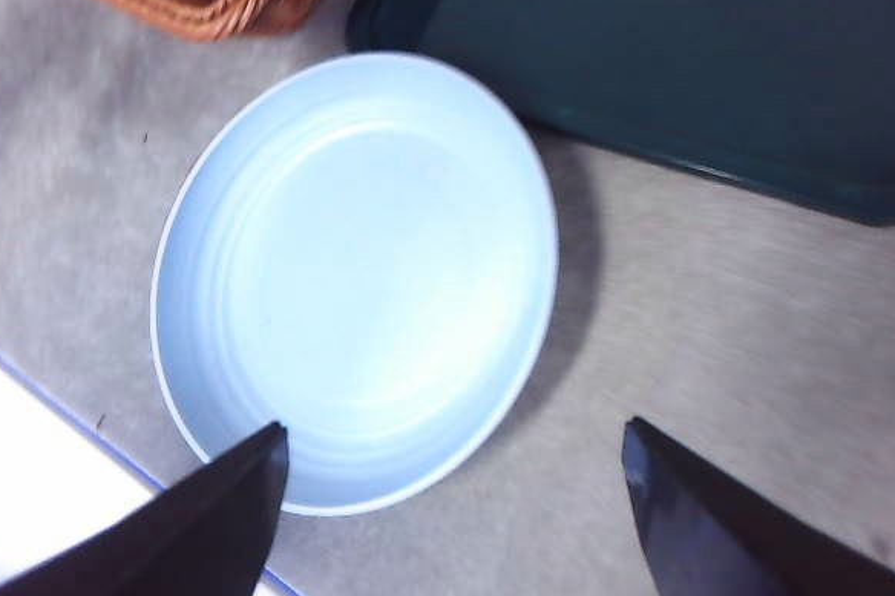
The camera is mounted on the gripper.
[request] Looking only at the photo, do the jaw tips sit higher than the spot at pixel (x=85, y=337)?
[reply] No
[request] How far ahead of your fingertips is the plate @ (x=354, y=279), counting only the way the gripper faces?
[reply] About 19.0 cm
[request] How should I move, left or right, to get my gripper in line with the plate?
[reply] Left
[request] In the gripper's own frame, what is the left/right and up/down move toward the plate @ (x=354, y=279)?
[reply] Left by 4.7 cm / down by 4.4 cm
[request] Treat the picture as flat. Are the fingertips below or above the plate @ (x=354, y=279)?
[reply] Below
